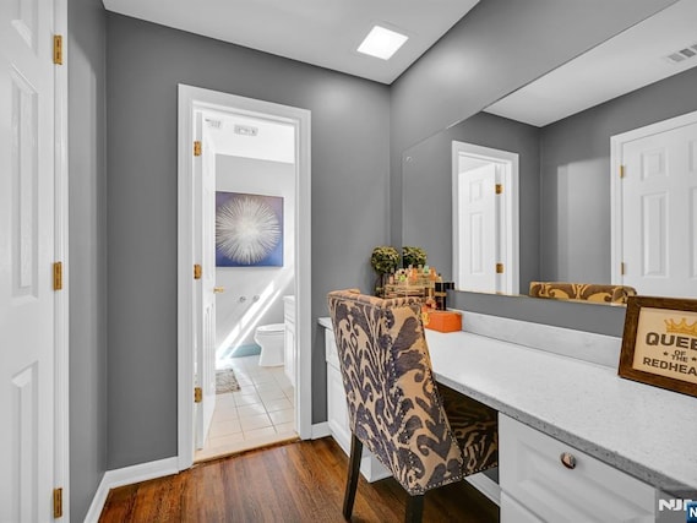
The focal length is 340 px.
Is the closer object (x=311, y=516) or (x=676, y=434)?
(x=676, y=434)

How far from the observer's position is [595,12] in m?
1.30

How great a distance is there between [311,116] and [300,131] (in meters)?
0.14

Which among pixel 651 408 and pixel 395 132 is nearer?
pixel 651 408

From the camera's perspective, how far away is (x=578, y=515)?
76cm

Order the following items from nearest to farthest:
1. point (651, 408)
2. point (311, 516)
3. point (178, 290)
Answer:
point (651, 408)
point (311, 516)
point (178, 290)

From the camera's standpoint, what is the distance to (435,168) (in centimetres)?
216

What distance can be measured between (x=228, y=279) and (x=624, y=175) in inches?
148

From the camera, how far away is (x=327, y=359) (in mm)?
2279

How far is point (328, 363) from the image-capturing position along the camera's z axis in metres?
2.25

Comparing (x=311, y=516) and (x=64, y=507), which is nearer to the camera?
(x=64, y=507)

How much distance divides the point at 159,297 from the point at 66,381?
27.8 inches

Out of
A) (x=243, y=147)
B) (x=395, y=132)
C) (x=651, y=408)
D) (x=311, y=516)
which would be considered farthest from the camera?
(x=243, y=147)

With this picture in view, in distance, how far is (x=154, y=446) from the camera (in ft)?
6.14

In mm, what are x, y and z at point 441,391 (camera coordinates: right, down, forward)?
(409, 572, 1521)

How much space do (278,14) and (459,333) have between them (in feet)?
6.50

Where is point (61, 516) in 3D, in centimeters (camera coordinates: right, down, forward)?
(-101, 89, 118)

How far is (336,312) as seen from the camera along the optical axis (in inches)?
55.0

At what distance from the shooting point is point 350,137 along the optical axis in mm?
2450

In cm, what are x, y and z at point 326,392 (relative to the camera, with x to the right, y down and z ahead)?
(-15, 89, 234)

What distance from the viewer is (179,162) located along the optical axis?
1924 millimetres

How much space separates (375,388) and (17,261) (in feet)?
3.83

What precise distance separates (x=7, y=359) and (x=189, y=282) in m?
1.06
